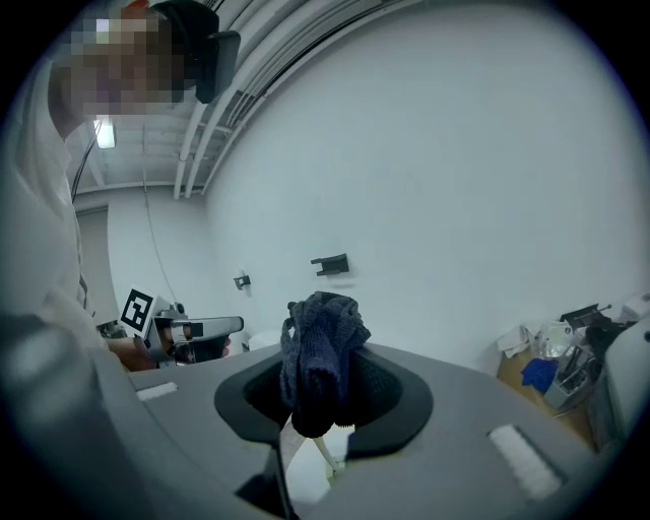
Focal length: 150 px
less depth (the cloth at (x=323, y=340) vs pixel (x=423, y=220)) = cloth at (x=323, y=340)
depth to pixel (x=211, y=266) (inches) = 85.7
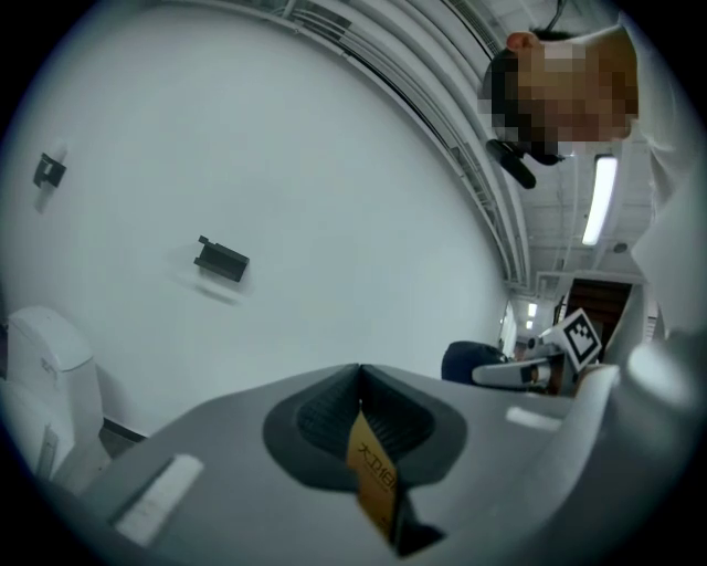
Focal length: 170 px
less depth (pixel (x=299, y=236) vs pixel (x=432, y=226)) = pixel (x=299, y=236)
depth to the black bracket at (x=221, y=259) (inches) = 19.6
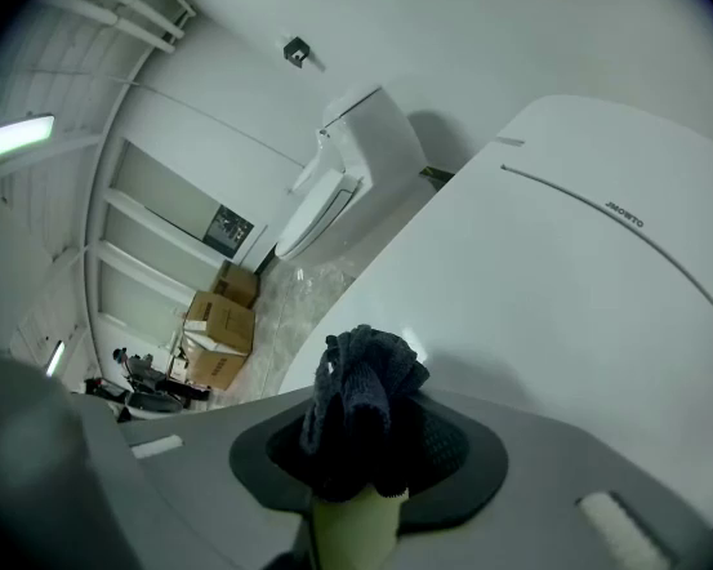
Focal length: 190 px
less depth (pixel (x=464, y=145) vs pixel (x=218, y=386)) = pixel (x=464, y=145)
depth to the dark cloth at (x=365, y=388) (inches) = 2.8
